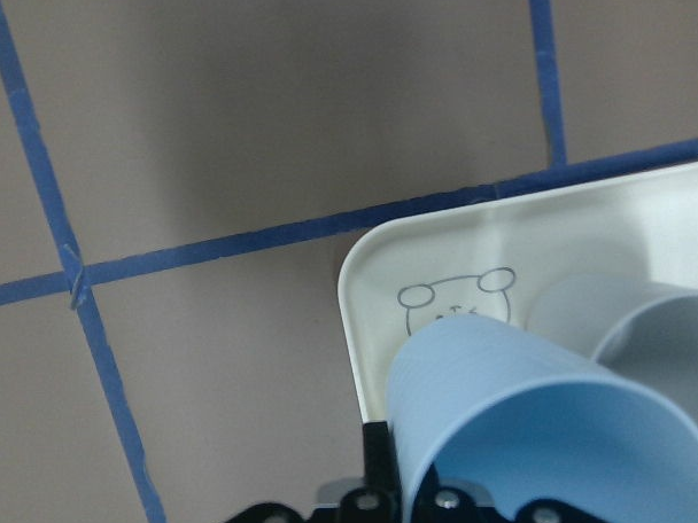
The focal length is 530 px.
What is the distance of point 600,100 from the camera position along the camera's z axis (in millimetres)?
252

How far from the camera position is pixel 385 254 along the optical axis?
25.4 centimetres

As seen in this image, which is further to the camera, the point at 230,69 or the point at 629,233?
the point at 629,233

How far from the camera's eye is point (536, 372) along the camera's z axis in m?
0.137

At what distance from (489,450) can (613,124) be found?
16.7cm

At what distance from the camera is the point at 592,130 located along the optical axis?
0.255 meters

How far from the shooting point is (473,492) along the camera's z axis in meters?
0.120

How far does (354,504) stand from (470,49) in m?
0.205

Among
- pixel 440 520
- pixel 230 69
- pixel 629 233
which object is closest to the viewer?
pixel 440 520

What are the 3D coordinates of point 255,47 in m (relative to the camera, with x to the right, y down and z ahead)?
(-0.042, -0.095, 0.237)

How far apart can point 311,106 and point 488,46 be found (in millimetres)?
85

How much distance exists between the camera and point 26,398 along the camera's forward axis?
0.262 m

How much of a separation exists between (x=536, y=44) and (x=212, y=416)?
239 millimetres

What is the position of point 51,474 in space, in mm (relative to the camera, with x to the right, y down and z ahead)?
(-152, 109, 271)

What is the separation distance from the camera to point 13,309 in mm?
253

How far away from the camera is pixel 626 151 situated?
25.8 cm

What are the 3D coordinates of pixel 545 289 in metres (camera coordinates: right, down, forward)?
(0.098, 0.014, 0.265)

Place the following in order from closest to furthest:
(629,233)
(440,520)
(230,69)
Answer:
(440,520)
(230,69)
(629,233)

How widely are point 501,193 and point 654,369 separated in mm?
104

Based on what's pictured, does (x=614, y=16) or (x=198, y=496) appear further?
(x=198, y=496)

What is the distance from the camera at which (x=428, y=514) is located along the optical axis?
0.356ft

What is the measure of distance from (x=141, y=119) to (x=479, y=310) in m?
0.183
